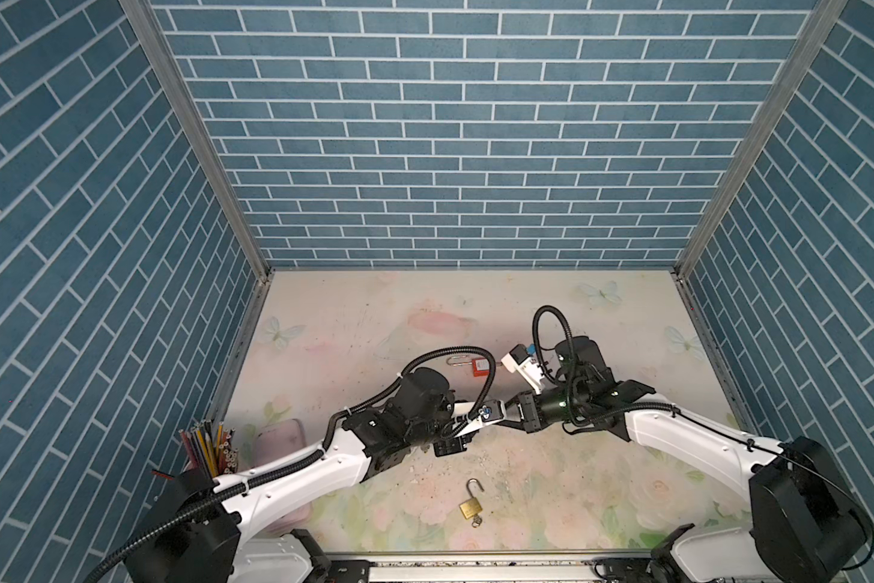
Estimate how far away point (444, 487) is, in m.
0.86
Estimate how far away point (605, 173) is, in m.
1.04
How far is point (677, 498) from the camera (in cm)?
85.2
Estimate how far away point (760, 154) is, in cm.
97.4
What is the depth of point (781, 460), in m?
0.47
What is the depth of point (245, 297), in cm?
119.7
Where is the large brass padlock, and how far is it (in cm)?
(471, 508), 83.9 cm
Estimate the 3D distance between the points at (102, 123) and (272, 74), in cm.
30.8
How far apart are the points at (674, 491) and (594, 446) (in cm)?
16.3
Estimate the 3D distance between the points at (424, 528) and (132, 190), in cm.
79.4
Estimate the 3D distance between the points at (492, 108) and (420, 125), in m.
0.16
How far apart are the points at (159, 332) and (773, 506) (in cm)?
97.3
